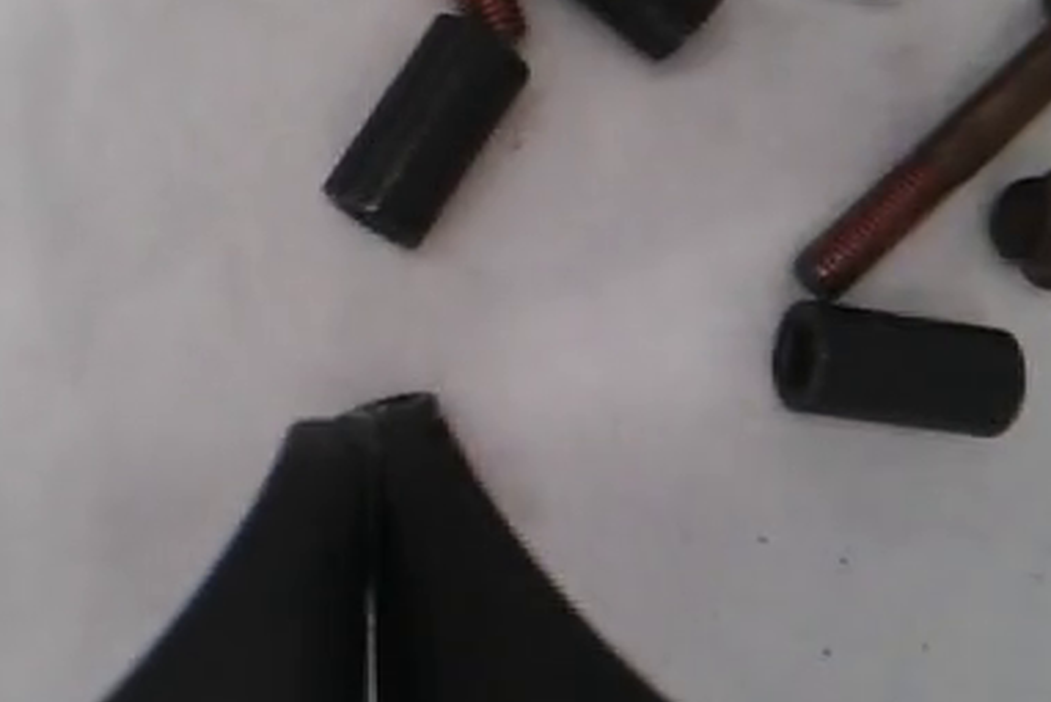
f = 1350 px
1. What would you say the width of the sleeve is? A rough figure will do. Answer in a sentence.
From the image, the width of the sleeve is estimated at 17 millimeters.
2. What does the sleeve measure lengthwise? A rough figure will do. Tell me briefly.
The longest measurement of the sleeve is around 35 millimeters.
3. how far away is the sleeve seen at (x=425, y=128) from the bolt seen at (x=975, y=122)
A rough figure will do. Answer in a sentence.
The distance separating the bolt and the sleeve is roughly 89 millimeters.
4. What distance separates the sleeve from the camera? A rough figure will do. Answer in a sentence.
The range from the camera to the sleeve is 202 millimeters.
